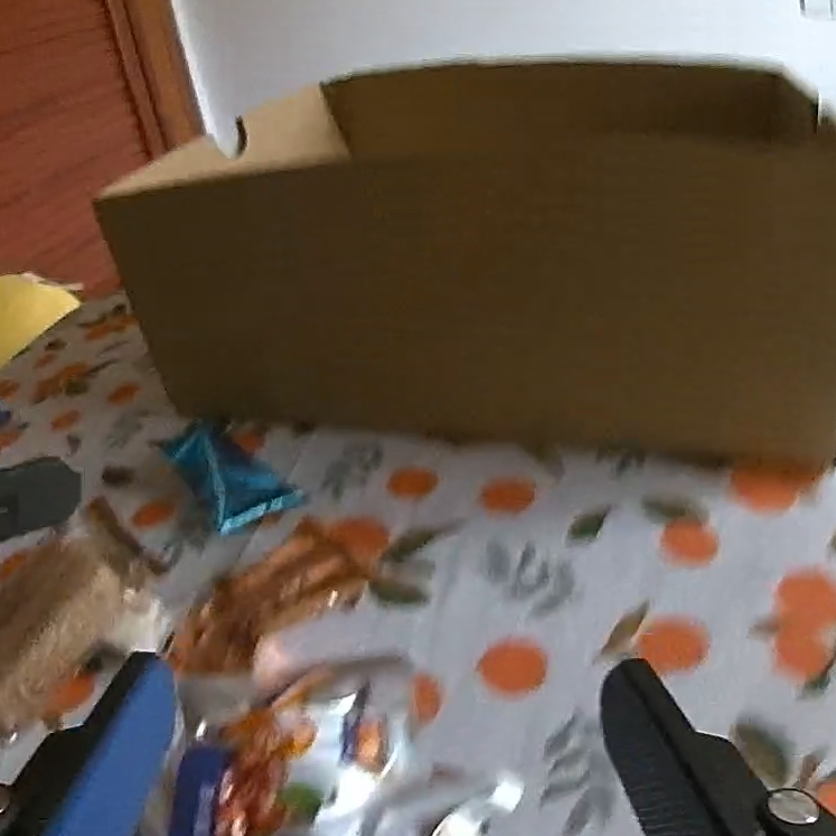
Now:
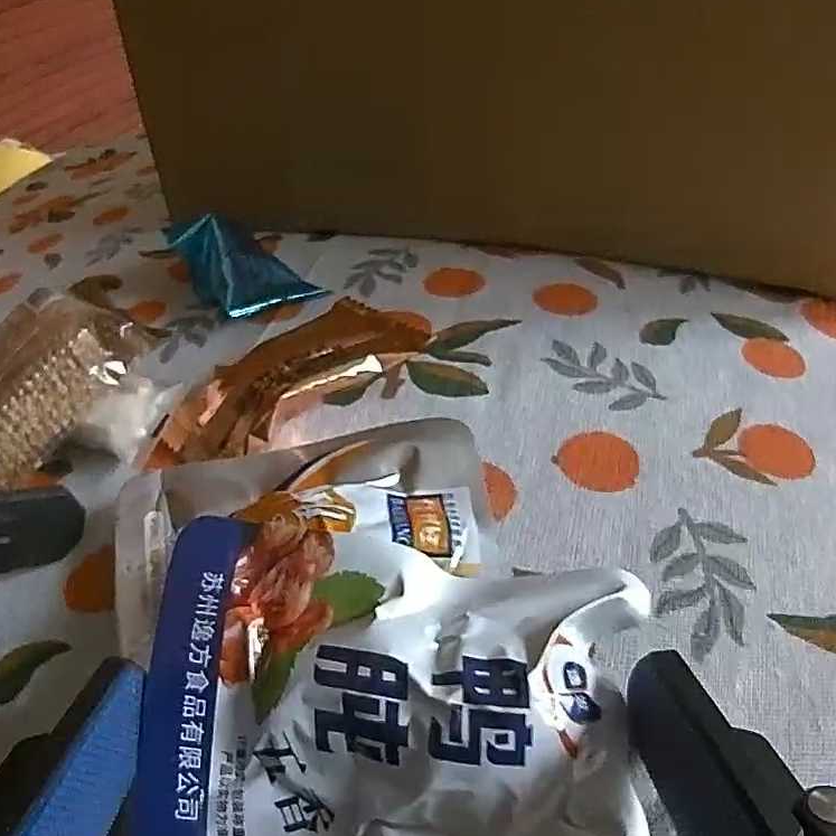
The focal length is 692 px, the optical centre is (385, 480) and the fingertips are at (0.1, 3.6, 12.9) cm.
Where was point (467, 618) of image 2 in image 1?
[382, 815]
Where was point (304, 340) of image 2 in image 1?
[278, 575]
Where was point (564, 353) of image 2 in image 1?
[498, 558]
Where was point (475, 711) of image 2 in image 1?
out of view
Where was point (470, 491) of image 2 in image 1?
[404, 712]
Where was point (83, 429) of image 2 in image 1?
[108, 643]
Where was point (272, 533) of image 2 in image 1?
[248, 754]
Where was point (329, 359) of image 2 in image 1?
[298, 595]
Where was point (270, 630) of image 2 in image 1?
[247, 825]
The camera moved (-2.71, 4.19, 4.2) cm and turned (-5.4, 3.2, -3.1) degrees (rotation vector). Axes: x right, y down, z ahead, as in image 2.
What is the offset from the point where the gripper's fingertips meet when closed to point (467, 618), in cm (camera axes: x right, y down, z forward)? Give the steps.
Match in image 1: (382, 815)
Lens distortion: large, but it mostly cancels out here
With the camera's turn undone = (382, 815) rotated by (5.4, -3.2, 3.1) degrees = (328, 737)
Disparity in x = 328 - 467 = -139 px
Pixels from centre = 328 - 385 = -57 px
Depth = (focal length * move right - pixels from centre * move ahead) / disparity = (692 * (-2.71) - (-57) * 4.2) / (-139) = (-1875.32 - (-239.4)) / (-139) = -1635.92 / (-139) = 11.8 cm
Right of the camera = (x - centre x) * depth / focal length = (467 - 385) * 11.8 / 692 = 1.4 cm
Down from the camera = (y - centre y) * depth / focal length = (618 - 480) * 11.8 / 692 = 2.4 cm
Offset = (right, down, depth) - fingertips = (1.4, 2.4, 11.8) - (0.1, 3.6, 12.9) = (1.3, -1.2, -1.1) cm
Between the fingers? maybe
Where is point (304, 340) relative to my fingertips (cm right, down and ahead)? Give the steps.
Match in image 1: (278, 575)
Lens distortion: small
With the camera's turn undone = (278, 575) rotated by (5.4, -3.2, 3.1) degrees = (236, 503)
Disparity in y = 503 - 340 = 163 px
Pixels from centre = 503 - 480 = 23 px
Depth = (focal length * move down - pixels from centre * move ahead) / disparity = (692 * 4.19 - 23 * 4.2) / 163 = (2899.48 - 96.6) / 163 = 2802.88 / 163 = 17.2 cm
Right of the camera = (x - centre x) * depth / focal length = (304 - 385) * 17.2 / 692 = -2.0 cm
Down from the camera = (y - centre y) * depth / focal length = (340 - 480) * 17.2 / 692 = -3.5 cm
Offset = (right, down, depth) - fingertips = (-2.0, -3.5, 17.2) - (0.1, 3.6, 12.9) = (-2.1, -7.1, 4.3) cm
Between the fingers? no
